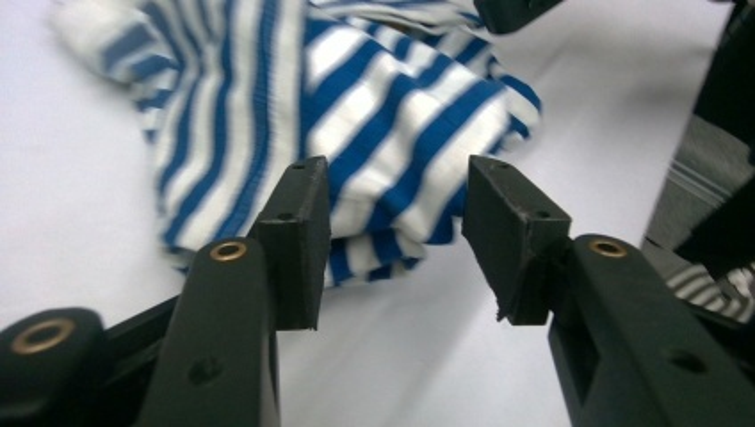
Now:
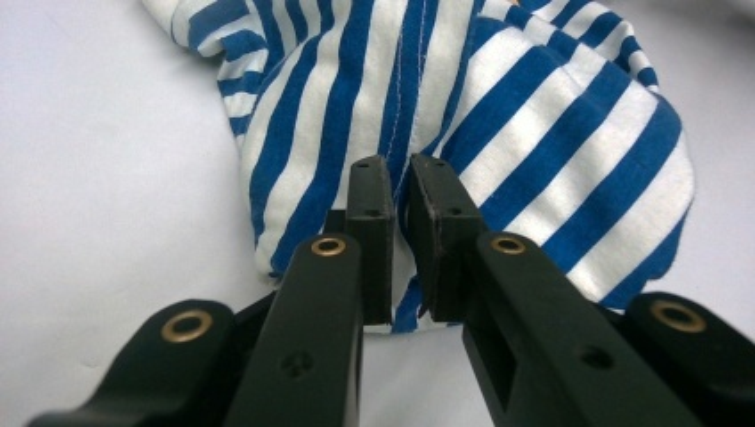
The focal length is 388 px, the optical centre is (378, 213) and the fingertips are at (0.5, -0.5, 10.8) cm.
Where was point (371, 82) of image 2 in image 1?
[240, 79]
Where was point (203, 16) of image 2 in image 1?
[116, 49]
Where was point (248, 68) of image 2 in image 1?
[157, 87]
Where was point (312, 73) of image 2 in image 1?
[203, 82]
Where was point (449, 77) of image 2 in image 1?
[294, 61]
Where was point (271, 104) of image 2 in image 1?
[177, 113]
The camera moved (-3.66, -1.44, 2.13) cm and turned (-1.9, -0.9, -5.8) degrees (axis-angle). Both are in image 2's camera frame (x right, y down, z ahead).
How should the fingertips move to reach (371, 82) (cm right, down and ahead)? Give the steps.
Same point in image 1: (240, 79)
Lens distortion: small
Corrected for the turn = (240, 79) rotated by (1.9, 0.9, 5.8) degrees = (260, 52)
Disparity in x = 260 − 371 = -111 px
Pixels from centre = 260 − 378 = -118 px
Depth = (focal length × move right − pixels from centre × move ahead) / disparity = (388 × (-3.66) − (-118) × 2.13) / (-111) = (-1420.08 − (-251.34)) / (-111) = -1168.74 / (-111) = 10.5 cm
Right of the camera = (x − centre x) × depth / focal length = (371 − 378) × 10.5 / 388 = -0.2 cm
Down from the camera = (y − centre y) × depth / focal length = (82 − 213) × 10.5 / 388 = -3.5 cm
Offset = (right, down, depth) − fingertips = (-0.2, -3.5, 10.5) − (0.5, -0.5, 10.8) = (-0.7, -3.0, -0.3) cm
Would closing now pinch that exact spot? no
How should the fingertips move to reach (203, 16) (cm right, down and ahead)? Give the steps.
Same point in image 1: (116, 49)
Lens distortion: small
Corrected for the turn = (116, 49) rotated by (1.9, 0.9, 5.8) degrees = (139, 10)
Disparity in x = 139 − 203 = -64 px
Pixels from centre = 139 − 378 = -239 px
Depth = (focal length × move right − pixels from centre × move ahead) / disparity = (388 × (-3.66) − (-239) × 2.13) / (-64) = (-1420.08 − (-509.07)) / (-64) = -911.01 / (-64) = 14.2 cm
Right of the camera = (x − centre x) × depth / focal length = (203 − 378) × 14.2 / 388 = -6.4 cm
Down from the camera = (y − centre y) × depth / focal length = (16 − 213) × 14.2 / 388 = -7.2 cm
Offset = (right, down, depth) − fingertips = (-6.4, -7.2, 14.2) − (0.5, -0.5, 10.8) = (-6.9, -6.7, 3.4) cm
Would closing now pinch that exact spot? no
